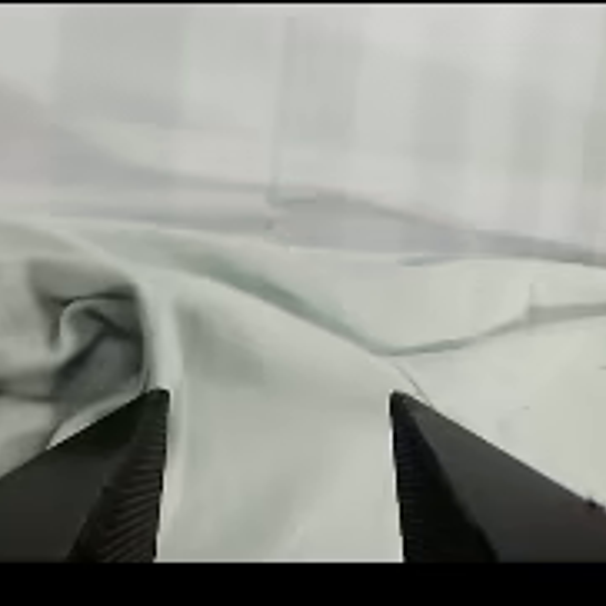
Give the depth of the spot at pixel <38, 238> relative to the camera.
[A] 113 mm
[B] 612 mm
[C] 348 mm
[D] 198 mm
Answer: D
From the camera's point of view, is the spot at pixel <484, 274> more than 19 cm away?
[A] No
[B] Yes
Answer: B
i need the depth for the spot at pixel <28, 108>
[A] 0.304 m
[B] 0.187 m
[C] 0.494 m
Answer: B
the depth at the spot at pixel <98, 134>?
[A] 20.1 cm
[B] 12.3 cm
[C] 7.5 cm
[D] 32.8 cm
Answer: A
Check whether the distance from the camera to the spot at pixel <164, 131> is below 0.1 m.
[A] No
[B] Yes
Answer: A
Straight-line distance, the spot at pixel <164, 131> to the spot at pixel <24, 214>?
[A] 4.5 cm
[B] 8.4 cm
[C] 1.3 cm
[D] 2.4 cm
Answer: A
